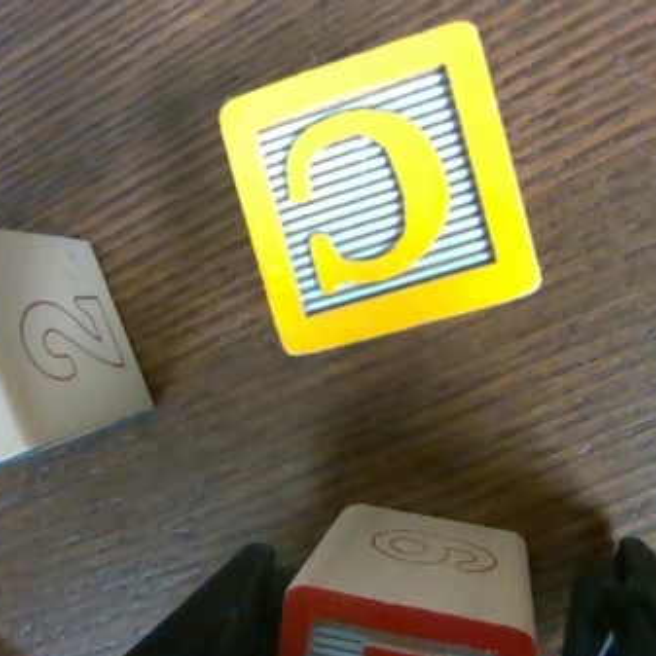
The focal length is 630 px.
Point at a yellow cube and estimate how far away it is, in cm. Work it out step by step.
Pixel: (364, 145)
Opposite edges: (343, 59), (415, 324)
Apparent size = sqrt((415 - 343)**2 + (324 - 59)**2) = 275 px
Real size ~ 3.1 cm
Depth = focal length * real size / apparent size = 630 * 3.1 / 275 = 7.1 cm
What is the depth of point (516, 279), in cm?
7.0
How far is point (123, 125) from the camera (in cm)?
10.7
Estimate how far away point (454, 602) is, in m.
0.07
